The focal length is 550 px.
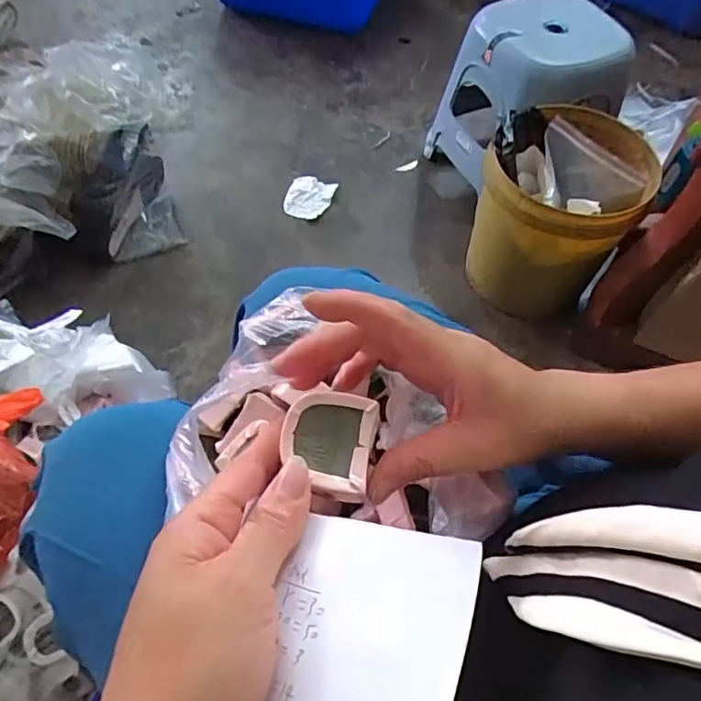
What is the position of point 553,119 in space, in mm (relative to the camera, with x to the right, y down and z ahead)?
(368, -418, 1002)

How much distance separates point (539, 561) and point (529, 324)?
0.928m

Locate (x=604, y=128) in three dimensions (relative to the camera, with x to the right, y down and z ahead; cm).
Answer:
(45.3, -39.6, 98.8)

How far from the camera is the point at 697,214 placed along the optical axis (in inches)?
30.01

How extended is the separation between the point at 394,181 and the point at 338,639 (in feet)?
4.130

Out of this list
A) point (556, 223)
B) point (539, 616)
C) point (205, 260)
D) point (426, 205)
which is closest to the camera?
point (539, 616)

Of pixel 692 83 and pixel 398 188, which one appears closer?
pixel 398 188

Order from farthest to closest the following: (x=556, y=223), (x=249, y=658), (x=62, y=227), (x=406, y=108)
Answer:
(x=406, y=108)
(x=62, y=227)
(x=556, y=223)
(x=249, y=658)

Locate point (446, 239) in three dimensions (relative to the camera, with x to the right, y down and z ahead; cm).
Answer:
(21.8, -25.1, 125.7)

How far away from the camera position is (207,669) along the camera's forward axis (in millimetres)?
179

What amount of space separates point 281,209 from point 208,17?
2.219 feet

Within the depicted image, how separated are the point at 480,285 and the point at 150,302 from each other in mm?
647

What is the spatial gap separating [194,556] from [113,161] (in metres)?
1.003

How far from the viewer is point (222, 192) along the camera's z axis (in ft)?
4.033

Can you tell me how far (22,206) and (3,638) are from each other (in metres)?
0.667

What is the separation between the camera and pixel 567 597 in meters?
0.208

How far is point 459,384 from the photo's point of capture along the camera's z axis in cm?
26.0

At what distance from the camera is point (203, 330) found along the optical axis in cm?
110.3

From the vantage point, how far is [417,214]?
1299 millimetres

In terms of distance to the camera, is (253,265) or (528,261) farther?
(253,265)

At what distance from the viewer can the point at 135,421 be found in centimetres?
45.6

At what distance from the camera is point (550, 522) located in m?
0.232

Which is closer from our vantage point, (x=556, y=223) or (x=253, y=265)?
(x=556, y=223)
